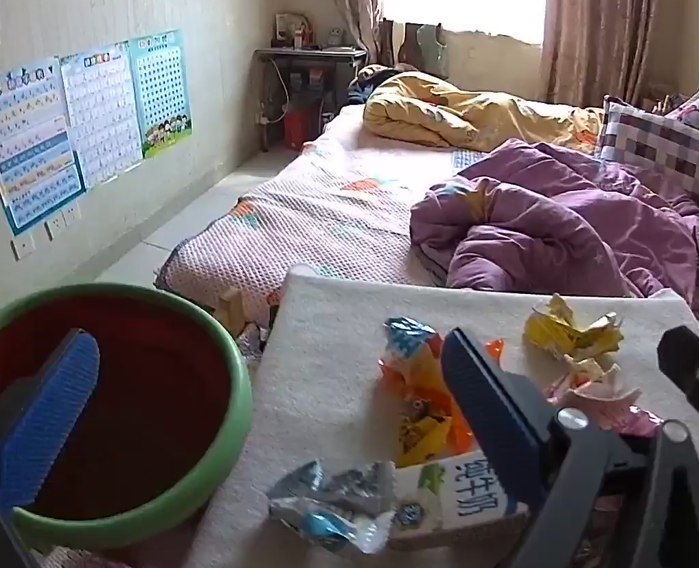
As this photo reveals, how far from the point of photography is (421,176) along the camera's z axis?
1.517 m

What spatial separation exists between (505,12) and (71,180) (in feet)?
9.031

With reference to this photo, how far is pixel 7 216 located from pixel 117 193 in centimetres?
59.9

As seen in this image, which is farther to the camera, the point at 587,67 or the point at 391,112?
the point at 587,67

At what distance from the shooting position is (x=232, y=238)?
42.72 inches

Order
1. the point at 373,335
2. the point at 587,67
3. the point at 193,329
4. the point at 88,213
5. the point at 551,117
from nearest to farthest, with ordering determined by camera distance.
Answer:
the point at 193,329, the point at 373,335, the point at 88,213, the point at 551,117, the point at 587,67

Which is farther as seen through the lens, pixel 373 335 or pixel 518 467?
pixel 373 335

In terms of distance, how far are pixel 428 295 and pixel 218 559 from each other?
335 mm

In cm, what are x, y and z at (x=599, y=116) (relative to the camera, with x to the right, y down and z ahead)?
(125.3, -72.2, 167.0)

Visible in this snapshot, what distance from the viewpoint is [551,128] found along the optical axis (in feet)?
5.523

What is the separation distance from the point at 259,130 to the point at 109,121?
1447 mm

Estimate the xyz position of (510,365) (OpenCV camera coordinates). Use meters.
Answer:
(0.159, 0.083, 0.390)

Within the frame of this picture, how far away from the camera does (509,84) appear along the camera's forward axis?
2550mm

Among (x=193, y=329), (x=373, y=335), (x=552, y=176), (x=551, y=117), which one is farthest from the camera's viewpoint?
(x=551, y=117)

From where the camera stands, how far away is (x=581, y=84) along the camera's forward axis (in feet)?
7.509

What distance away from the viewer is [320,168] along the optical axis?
151.9cm

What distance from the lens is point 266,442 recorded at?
1.029 ft

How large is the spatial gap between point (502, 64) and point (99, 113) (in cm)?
251.1

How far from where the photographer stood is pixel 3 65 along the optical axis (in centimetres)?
89.7

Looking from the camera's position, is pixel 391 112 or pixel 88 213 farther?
pixel 391 112

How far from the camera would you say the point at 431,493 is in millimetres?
251

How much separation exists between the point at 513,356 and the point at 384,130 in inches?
61.67

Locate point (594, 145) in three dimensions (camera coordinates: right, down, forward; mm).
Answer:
(1141, -556, 1615)
